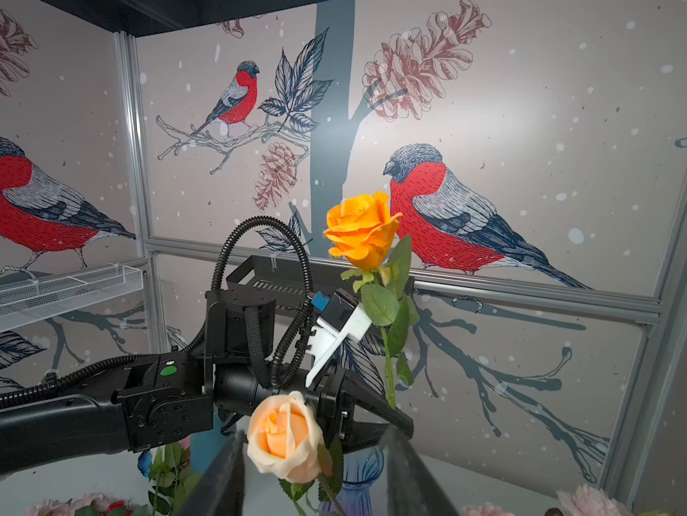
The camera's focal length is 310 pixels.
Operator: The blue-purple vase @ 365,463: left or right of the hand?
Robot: right
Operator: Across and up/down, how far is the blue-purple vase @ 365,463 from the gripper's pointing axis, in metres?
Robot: right: 0.079, down: 0.374
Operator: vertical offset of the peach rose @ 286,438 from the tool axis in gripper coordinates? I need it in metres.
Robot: down: 0.062
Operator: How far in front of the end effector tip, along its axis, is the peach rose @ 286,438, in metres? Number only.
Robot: 0.048
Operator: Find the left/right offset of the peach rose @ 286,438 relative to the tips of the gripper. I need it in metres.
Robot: left: 0.015
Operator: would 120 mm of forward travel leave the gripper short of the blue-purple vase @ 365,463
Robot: yes
